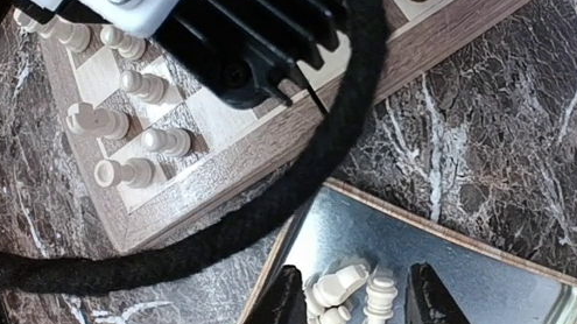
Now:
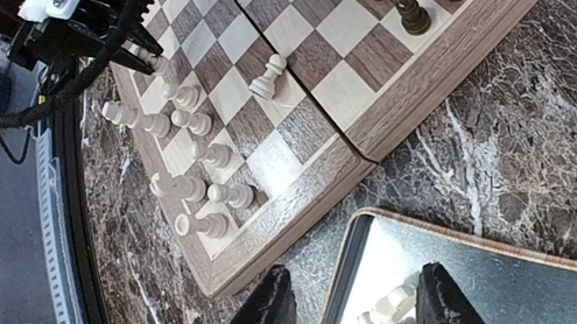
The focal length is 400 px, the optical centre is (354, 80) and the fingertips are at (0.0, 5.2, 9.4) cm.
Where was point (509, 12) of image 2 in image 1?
[514, 5]
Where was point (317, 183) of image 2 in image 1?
[274, 143]
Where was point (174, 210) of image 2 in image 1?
[85, 145]
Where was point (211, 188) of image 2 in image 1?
[145, 132]
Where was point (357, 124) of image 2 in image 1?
[332, 84]
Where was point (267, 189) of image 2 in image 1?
[209, 139]
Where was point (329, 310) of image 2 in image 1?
[265, 282]
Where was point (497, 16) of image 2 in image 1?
[502, 6]
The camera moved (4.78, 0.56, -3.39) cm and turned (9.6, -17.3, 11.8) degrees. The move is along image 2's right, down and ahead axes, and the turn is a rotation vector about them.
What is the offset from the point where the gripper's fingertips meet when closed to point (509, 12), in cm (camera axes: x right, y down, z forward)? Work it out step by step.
Same point in image 1: (514, 5)
Lens distortion: large, but it has little effect on this depth
Corrected for the turn = (514, 5) rotated by (-9.6, 17.3, -11.8) degrees = (655, 16)
Parallax in x = 655 - 509 = 146 px
Pixels from centre = 655 - 354 = 301 px
Depth = (focal length * move right - pixels from centre * move ahead) / parallax = (400 * 4.78 - 301 * (-3.39)) / 146 = (1912 - (-1020.39)) / 146 = 2932.39 / 146 = 20.1 cm
Right of the camera: about 8.3 cm
Down from the camera: about -3.6 cm
From the fingertips = (right, down, depth) - fingertips = (8.3, -3.6, 20.1) - (0.0, 5.2, 9.4) = (8.3, -8.8, 10.7) cm
Between the fingers? no
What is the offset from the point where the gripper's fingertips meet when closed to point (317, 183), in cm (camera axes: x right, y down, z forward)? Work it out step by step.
Same point in image 1: (274, 143)
Lens distortion: small
Corrected for the turn = (274, 143) rotated by (-9.6, 17.3, -11.8) degrees = (417, 216)
Parallax in x = 417 - 317 = 100 px
Pixels from centre = 417 - 354 = 63 px
Depth = (focal length * move right - pixels from centre * move ahead) / parallax = (400 * 4.78 - 63 * (-3.39)) / 100 = (1912 - (-213.57)) / 100 = 2125.57 / 100 = 21.3 cm
Right of the camera = (x - centre x) * depth / focal length = (317 - 354) * 21.3 / 400 = -2.0 cm
Down from the camera = (y - centre y) * depth / focal length = (183 - 80) * 21.3 / 400 = 5.5 cm
From the fingertips = (right, down, depth) - fingertips = (-2.0, 5.5, 21.3) - (0.0, 5.2, 9.4) = (-2.0, 0.3, 11.9) cm
Between the fingers? no
